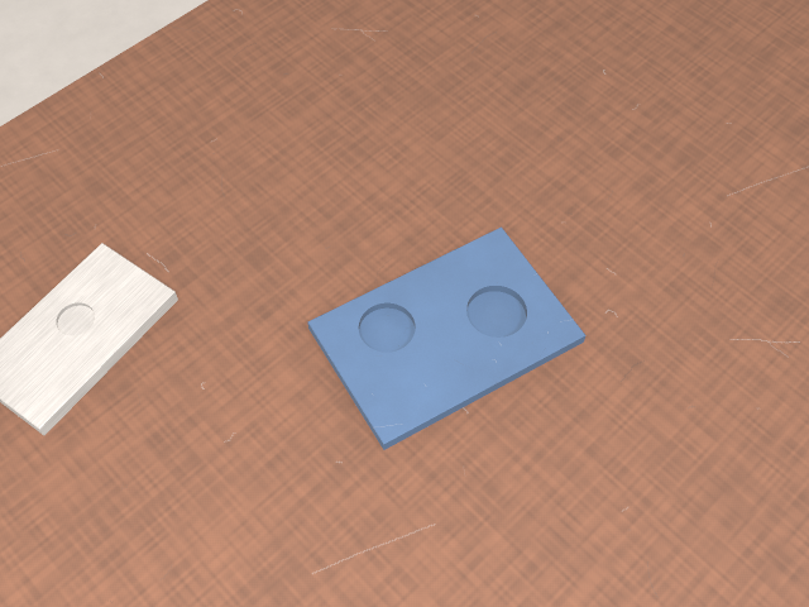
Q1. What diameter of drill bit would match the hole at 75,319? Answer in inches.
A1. 1 inch

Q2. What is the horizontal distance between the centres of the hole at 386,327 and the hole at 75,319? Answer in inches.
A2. 7 inches

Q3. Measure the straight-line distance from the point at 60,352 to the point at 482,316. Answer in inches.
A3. 10 inches

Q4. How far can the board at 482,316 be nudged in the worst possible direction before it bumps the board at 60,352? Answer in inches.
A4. 3 inches

